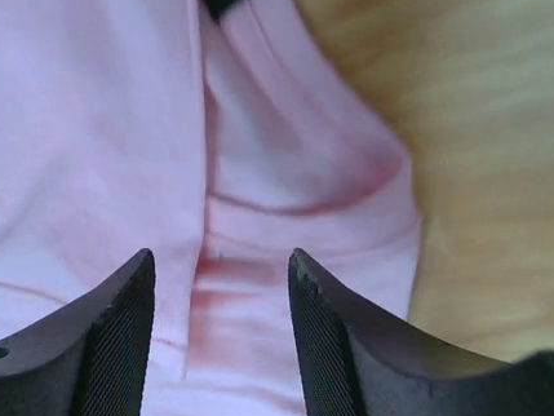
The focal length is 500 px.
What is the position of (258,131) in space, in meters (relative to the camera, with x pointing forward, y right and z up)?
(0.171, -0.006, 0.026)

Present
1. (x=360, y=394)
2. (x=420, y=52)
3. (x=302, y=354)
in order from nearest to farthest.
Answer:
(x=360, y=394)
(x=302, y=354)
(x=420, y=52)

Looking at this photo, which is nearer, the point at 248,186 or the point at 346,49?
the point at 346,49

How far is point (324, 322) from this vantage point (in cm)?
9.8

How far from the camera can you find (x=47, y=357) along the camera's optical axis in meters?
0.069

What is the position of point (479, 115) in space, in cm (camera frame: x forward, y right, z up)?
(15.4, 6.0, 2.8)

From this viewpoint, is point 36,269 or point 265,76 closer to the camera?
point 265,76

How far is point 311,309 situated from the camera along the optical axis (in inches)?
4.38

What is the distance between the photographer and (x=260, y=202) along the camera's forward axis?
183mm

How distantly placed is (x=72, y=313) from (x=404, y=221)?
0.119m

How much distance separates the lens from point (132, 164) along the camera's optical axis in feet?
0.606

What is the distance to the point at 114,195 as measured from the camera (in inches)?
7.62

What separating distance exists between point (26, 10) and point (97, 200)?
0.075 meters

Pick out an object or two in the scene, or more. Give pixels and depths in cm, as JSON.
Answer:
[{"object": "pink t-shirt", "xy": [12, 79], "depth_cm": 17.9}]

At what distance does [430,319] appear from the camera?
19.5 centimetres

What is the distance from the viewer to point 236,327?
216 millimetres

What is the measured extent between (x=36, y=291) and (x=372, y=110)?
7.17 inches

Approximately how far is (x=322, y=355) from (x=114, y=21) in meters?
0.123
